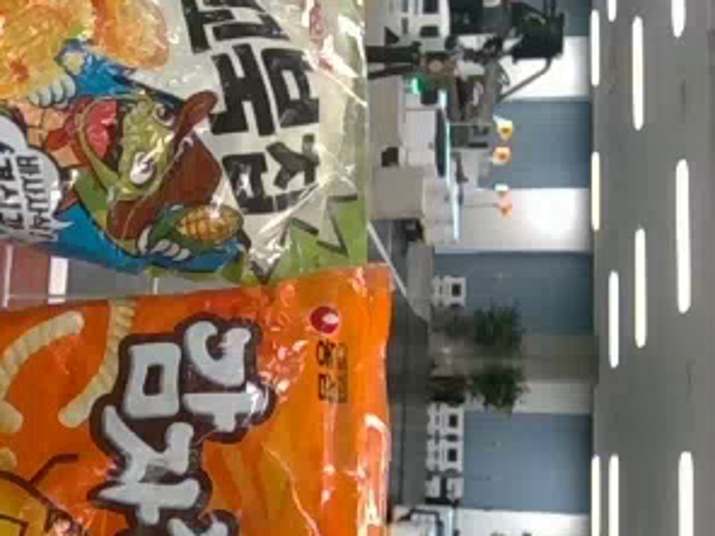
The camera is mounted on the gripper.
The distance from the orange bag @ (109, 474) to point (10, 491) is 3.7 cm.
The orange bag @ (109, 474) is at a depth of 34.6 cm.
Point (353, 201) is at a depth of 43.9 cm.
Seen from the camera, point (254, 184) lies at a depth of 40.1 cm.
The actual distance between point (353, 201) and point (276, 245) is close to 4.8 cm.
